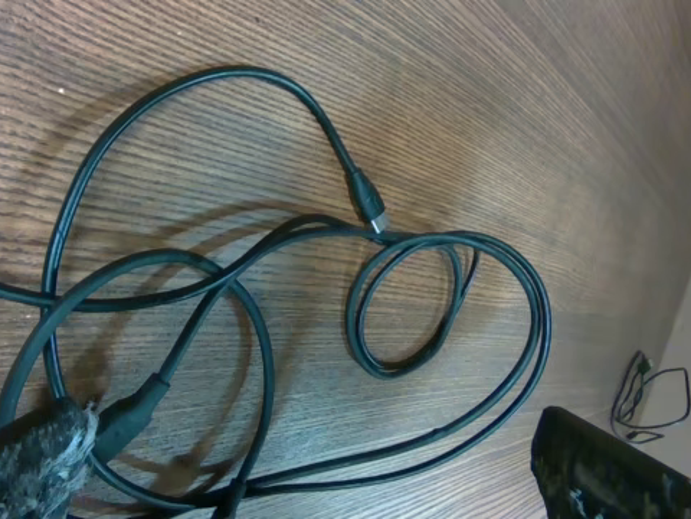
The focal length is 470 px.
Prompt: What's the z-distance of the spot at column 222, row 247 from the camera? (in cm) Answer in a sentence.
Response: The spot at column 222, row 247 is at a depth of 16.1 centimeters.

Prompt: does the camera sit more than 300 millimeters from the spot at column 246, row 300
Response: Nope

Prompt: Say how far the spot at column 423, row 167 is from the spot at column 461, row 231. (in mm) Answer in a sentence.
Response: The straight-line distance between the spot at column 423, row 167 and the spot at column 461, row 231 is 44 millimeters.

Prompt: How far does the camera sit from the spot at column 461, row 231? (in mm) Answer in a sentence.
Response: The spot at column 461, row 231 has a depth from the camera of 250 millimeters.

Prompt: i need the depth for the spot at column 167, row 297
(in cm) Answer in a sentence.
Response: The camera sees the spot at column 167, row 297 at a depth of 14.4 centimeters.

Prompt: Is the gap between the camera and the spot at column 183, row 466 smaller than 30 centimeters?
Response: Yep

